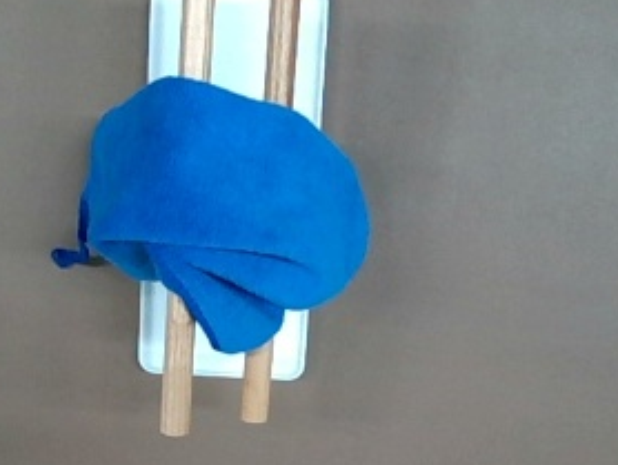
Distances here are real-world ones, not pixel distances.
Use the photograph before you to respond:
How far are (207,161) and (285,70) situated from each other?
68 mm

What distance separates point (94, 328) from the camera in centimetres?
53.8

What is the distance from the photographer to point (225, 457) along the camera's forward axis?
21.64 inches

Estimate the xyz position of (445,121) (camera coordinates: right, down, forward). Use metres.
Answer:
(0.082, -0.066, 0.549)

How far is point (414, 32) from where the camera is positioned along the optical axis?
0.544 metres

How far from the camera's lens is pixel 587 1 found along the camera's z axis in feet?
1.810

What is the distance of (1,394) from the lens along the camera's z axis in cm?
53.4

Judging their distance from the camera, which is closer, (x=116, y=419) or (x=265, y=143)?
(x=265, y=143)

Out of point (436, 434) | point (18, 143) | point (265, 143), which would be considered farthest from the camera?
point (436, 434)

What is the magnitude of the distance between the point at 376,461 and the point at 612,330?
0.172m

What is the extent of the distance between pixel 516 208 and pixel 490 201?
0.68 inches

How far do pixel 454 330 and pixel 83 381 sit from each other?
0.788 feet

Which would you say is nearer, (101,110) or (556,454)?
(101,110)

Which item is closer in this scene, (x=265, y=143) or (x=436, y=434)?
(x=265, y=143)

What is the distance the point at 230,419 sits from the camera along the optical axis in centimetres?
54.9

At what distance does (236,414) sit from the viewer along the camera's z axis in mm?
549

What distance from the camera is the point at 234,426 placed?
0.549 metres

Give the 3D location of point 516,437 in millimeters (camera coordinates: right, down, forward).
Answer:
(135, 134, 565)

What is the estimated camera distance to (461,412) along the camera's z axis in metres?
0.561

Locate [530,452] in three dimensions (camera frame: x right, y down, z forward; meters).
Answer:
(0.145, 0.145, 0.567)

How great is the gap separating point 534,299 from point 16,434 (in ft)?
1.131

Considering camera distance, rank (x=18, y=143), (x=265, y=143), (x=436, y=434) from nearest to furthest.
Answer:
(x=265, y=143) < (x=18, y=143) < (x=436, y=434)

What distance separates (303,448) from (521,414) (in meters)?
0.143
